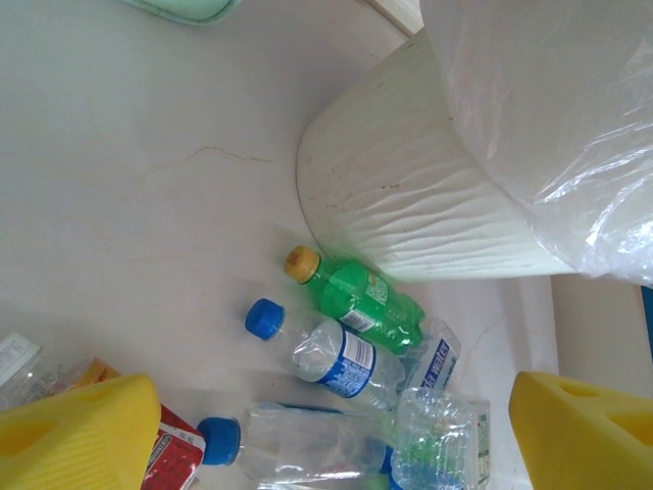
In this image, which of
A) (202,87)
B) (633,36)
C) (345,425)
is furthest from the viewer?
(202,87)

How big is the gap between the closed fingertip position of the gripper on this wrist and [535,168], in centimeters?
18.6

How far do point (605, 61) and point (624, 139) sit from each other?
3.7cm

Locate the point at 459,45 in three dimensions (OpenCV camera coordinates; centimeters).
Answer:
(7.7, -11.6, 23.2)

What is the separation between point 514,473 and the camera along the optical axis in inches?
22.26

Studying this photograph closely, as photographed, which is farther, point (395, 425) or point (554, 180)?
point (395, 425)

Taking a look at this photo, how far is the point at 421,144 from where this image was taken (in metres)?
0.278

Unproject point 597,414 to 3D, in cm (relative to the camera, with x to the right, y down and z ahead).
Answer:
(4.7, 2.9, 6.9)

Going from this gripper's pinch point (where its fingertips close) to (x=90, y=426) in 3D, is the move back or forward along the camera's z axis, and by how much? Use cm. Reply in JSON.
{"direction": "back", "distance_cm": 2.4}

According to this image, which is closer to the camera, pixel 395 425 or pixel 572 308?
pixel 395 425

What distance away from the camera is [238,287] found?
345 millimetres

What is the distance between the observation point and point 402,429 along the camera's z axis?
35.3cm

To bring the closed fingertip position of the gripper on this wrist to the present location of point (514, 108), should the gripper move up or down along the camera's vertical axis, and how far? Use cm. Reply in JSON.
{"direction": "up", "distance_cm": 10.9}

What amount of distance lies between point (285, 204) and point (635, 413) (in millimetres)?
344

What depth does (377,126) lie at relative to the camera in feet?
1.030

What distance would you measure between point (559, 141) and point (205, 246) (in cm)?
26.1

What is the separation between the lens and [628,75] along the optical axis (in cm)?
18.1

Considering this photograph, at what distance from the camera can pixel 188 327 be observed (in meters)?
0.311

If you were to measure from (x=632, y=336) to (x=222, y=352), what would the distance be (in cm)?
72.3

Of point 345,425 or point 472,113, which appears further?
point 345,425

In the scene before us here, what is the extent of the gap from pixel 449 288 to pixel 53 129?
46.8 centimetres

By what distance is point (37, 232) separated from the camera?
0.852 ft

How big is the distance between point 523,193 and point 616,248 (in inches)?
2.36

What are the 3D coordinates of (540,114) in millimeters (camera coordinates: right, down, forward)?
(112, -68, 209)

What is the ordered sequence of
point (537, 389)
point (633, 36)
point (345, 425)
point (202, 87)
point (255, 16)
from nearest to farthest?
point (537, 389) → point (633, 36) → point (345, 425) → point (202, 87) → point (255, 16)

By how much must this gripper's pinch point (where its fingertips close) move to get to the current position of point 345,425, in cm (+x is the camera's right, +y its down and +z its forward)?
(1.4, 11.4, 23.6)

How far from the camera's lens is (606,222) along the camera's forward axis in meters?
0.214
